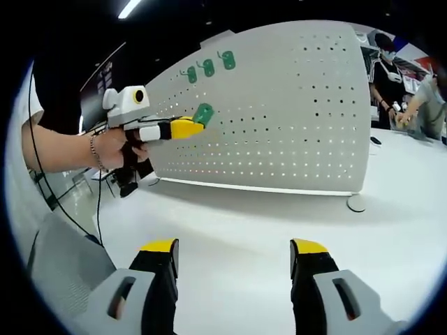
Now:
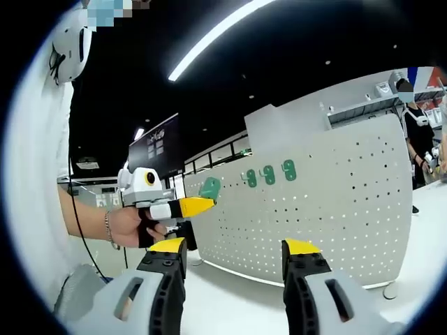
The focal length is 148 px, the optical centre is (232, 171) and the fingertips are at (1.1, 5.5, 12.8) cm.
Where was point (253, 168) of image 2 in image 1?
[194, 64]
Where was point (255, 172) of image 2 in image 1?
[195, 68]
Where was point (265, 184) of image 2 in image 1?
[205, 77]
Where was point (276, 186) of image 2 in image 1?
[216, 78]
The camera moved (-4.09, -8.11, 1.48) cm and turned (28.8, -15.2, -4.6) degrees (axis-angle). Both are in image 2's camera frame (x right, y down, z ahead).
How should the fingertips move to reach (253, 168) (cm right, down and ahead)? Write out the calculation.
Match in image 1: (194, 64)
Lens distortion: too large to triangulate
Estimated depth ≈ 36.3 cm
Right of the camera ≈ 5.3 cm
Down from the camera ≈ -0.8 cm
From the fingertips = (right, down, depth) - fingertips = (5.3, -0.8, 36.3) - (1.1, 5.5, 12.8) = (4.2, -6.3, 23.5) cm
Between the fingers? no
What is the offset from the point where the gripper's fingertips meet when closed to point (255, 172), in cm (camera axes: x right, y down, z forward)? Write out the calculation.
Match in image 1: (195, 68)
Lens distortion: too large to triangulate
Estimated depth ≈ 36.2 cm
Right of the camera = (x - centre x) × depth / focal length = (255 - 232) × 36.2 / 148 = 5.6 cm
Down from the camera = (y - centre y) × depth / focal length = (172 - 171) × 36.2 / 148 = 0.2 cm
From the fingertips = (right, down, depth) - fingertips = (5.6, 0.2, 36.2) - (1.1, 5.5, 12.8) = (4.5, -5.3, 23.4) cm
Between the fingers? no
